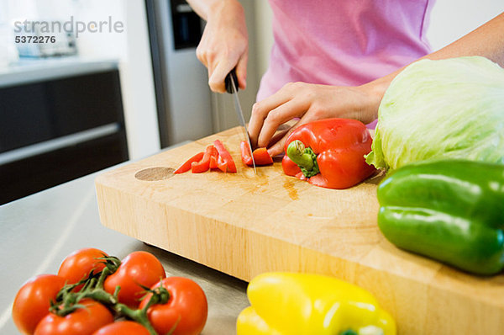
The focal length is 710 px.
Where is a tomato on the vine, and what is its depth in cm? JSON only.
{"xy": [134, 277], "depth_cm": 63.9}
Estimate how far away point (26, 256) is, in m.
0.80
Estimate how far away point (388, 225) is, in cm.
64.5
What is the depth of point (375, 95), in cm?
88.8
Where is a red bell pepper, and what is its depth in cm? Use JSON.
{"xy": [330, 152], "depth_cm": 79.8}
